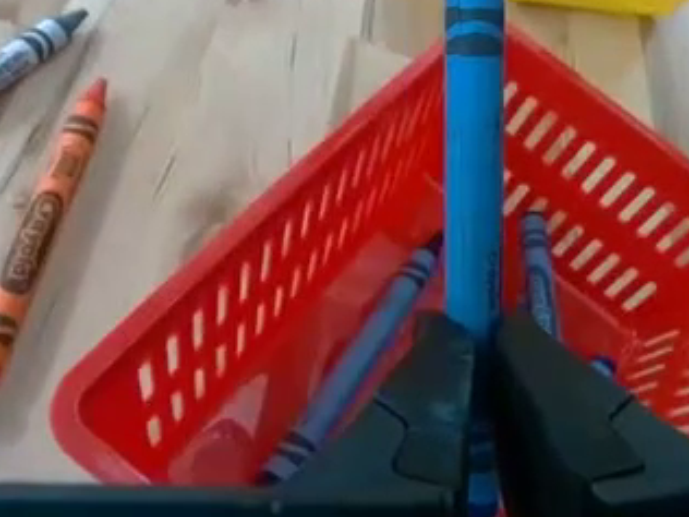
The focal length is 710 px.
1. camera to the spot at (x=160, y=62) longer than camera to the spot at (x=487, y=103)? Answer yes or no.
Yes.
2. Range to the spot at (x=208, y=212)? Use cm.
20.5 centimeters.
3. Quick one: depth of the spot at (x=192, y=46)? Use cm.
23.3 centimeters.
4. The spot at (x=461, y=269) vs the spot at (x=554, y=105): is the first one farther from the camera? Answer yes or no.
No.
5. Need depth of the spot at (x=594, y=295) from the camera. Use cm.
22.3 centimeters.
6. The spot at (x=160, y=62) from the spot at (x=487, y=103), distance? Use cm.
16.3 centimeters.
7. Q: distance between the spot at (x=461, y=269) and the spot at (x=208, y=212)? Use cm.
12.4 centimeters.
